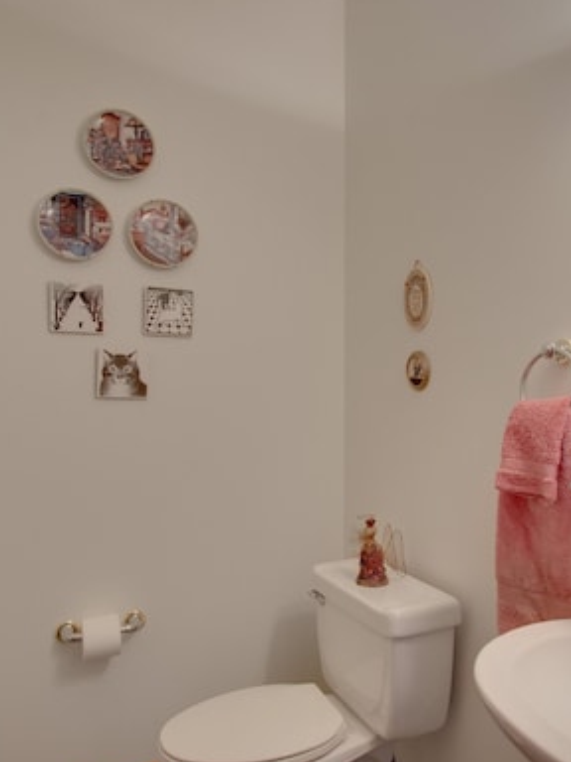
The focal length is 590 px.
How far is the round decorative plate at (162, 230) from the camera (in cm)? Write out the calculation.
Endpoints: (126, 233), (198, 233)
True span ≈ 22.8 cm
Apparent span = 198 - 126 = 72 px
Depth = focal length × true span / apparent span = 590 × 22.8 / 72 = 186.8 cm
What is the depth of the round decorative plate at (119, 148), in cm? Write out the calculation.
Endpoints: (83, 143), (155, 143)
True span ≈ 22.2 cm
Apparent span = 155 - 83 = 72 px
Depth = focal length × true span / apparent span = 590 × 22.2 / 72 = 181.9 cm
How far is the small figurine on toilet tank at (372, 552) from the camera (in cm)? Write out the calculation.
Endpoints: (372, 516), (372, 587)
True span ≈ 19.5 cm
Apparent span = 587 - 516 = 71 px
Depth = focal length × true span / apparent span = 590 × 19.5 / 71 = 162.0 cm
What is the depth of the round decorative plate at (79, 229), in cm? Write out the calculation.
Endpoints: (36, 225), (112, 225)
True span ≈ 22.8 cm
Apparent span = 112 - 36 = 76 px
Depth = focal length × true span / apparent span = 590 × 22.8 / 76 = 177.0 cm
